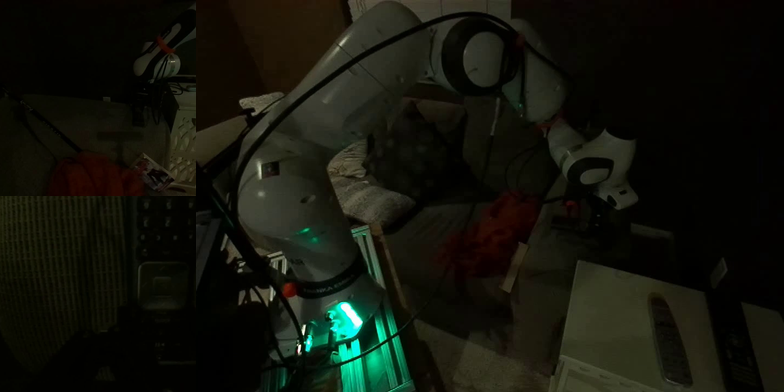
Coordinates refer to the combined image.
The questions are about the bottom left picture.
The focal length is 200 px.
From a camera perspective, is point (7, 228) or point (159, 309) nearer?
point (159, 309)

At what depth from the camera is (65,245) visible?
0.560ft

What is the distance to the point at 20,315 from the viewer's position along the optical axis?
191 millimetres

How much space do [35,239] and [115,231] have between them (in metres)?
0.07

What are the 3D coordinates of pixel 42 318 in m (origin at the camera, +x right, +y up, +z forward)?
(-0.050, -0.023, 0.187)

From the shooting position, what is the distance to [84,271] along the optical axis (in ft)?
0.56

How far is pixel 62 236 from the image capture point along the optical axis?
169 mm

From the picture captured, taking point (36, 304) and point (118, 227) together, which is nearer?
point (118, 227)

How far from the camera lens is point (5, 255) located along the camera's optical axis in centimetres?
18.2

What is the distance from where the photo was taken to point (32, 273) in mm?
177

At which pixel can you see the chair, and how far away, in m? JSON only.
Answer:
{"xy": [53, 263], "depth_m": 0.173}

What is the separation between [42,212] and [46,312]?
0.09m

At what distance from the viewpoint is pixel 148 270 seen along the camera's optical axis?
0.13 metres

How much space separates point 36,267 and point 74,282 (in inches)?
1.36

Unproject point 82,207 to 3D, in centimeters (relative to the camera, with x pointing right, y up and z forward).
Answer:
(-1.3, 7.1, 16.7)

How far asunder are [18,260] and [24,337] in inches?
2.86

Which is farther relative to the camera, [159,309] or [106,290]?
[106,290]

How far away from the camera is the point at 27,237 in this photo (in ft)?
0.57
